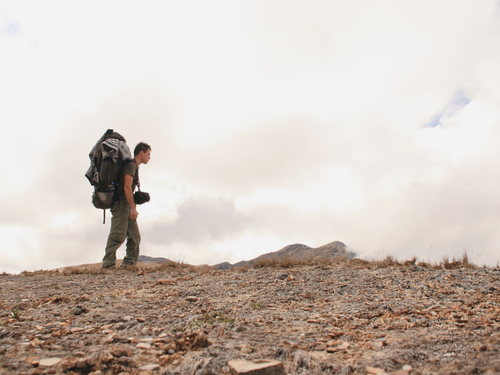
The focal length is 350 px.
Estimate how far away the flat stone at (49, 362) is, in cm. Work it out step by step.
Edge pixels: (38, 363), (61, 360)
True size: about 13.5 cm
Size in pixels = sqrt((61 - 38)^2 + (363 - 360)^2) = 23 px
Distance = focal length * true size / size in pixels = 350 * 13.5 / 23 = 205.4 cm
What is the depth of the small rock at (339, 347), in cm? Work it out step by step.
Edge pixels: (327, 351), (349, 344)
True size: about 15.4 cm
Size in pixels = sqrt((349 - 327)^2 + (351 - 344)^2) = 23 px
Distance = focal length * true size / size in pixels = 350 * 15.4 / 23 = 234.3 cm
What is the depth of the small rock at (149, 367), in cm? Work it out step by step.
Edge pixels: (138, 367), (161, 367)
True size: about 12.7 cm
Size in pixels = 161 - 138 = 23 px
Distance = focal length * true size / size in pixels = 350 * 12.7 / 23 = 193.3 cm
